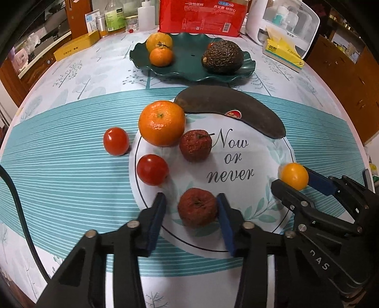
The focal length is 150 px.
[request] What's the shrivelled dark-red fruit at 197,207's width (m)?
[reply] roughly 0.031 m
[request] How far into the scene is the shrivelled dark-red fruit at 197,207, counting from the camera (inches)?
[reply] roughly 4.0 in
